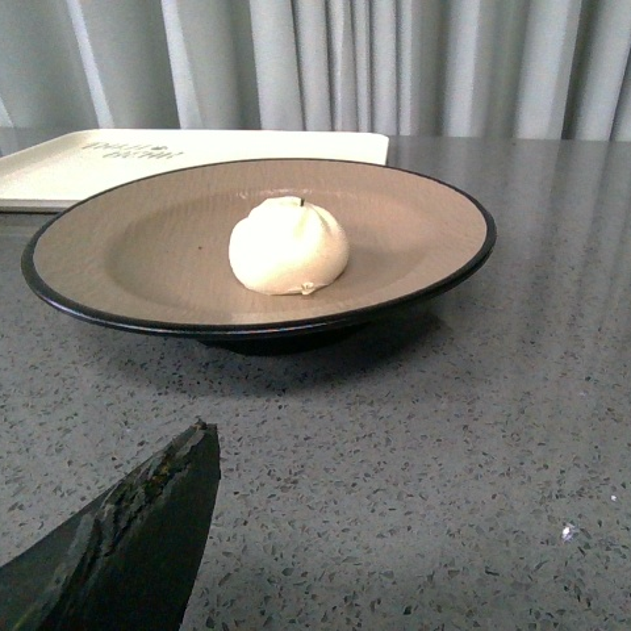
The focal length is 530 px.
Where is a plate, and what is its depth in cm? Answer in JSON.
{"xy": [133, 259], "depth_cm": 26.9}
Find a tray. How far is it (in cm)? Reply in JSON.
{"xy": [59, 171], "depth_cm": 52.2}
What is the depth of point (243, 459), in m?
0.189
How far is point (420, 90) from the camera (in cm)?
66.9
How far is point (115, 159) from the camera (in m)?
0.557
